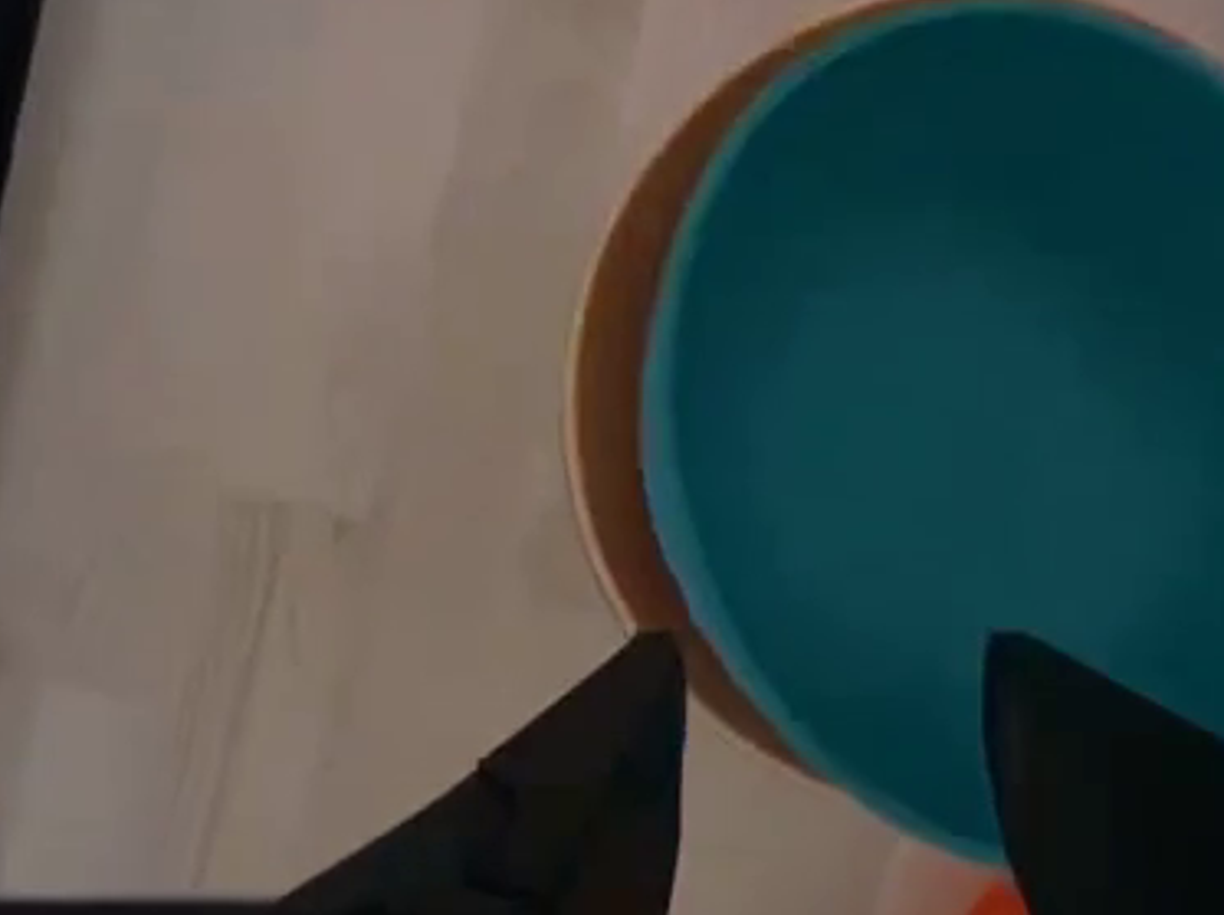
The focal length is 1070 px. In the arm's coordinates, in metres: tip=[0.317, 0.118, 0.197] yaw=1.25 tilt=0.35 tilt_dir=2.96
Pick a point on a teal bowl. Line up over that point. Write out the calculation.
Teal bowl: at (1038, 385)
Where the gripper would land: (823, 557)
Offset right in the picture: about 0.047 m
Offset up in the picture: about 0.042 m
Picture right, in the arm's axes = (cos(yaw), sin(yaw)) = (cos(1.25), sin(1.25)) = (0.315, 0.949)
Picture up, in the arm's axes = (-sin(yaw), cos(yaw)) = (-0.949, 0.315)
Move = offset right * picture right + offset up * picture up = 0.047 * (0.315, 0.949) + 0.042 * (-0.949, 0.315) = (-0.025, 0.058) m
Goal = tip + move = (0.317, 0.118) + (-0.025, 0.058) = (0.292, 0.176) m
Length of the move = sqrt((-0.025)^2 + 0.058^2) = 0.063 m
Lined up before the move (within 0.02 m)? 0.063 >= 0.02, so no
